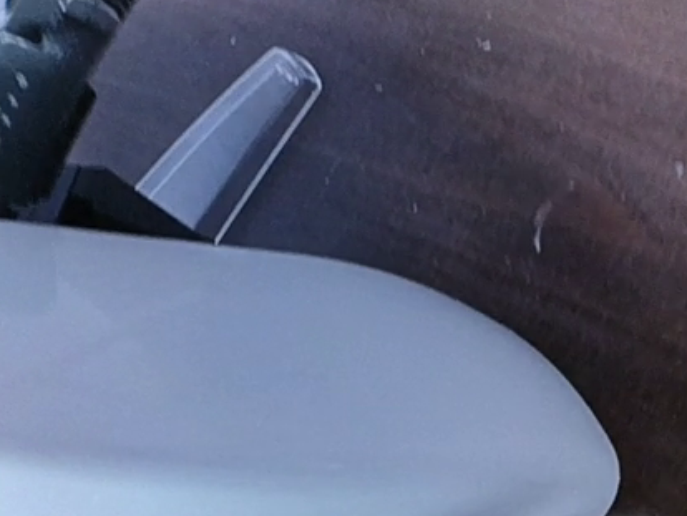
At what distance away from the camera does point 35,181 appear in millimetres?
117

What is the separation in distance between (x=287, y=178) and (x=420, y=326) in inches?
6.06

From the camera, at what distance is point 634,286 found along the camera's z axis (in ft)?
0.498

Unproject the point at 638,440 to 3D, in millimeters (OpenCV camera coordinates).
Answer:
(84, 52, 140)

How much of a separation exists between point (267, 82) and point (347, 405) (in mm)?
224

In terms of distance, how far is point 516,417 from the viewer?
92 millimetres

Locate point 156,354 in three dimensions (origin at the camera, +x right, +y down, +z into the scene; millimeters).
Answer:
(-29, 14, 83)

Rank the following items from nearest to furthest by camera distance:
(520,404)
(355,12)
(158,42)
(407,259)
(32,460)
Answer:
(32,460)
(520,404)
(407,259)
(355,12)
(158,42)

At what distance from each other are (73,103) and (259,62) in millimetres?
190

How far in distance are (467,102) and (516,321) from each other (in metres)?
0.086

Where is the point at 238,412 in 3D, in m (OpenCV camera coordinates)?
(-0.015, 0.022, 0.078)

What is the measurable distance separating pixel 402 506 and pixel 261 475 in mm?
22

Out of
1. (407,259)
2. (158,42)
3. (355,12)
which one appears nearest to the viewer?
(407,259)

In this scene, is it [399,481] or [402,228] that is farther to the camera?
[402,228]

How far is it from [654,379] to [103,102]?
397 millimetres

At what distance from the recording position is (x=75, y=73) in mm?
101

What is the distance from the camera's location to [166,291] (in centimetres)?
9.7

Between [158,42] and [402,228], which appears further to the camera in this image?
[158,42]

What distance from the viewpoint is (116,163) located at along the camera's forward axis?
348 millimetres

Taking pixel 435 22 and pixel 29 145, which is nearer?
pixel 29 145

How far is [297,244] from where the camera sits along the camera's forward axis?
234 mm

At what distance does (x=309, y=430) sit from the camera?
0.258 ft

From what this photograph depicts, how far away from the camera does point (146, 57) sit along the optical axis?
0.366 meters
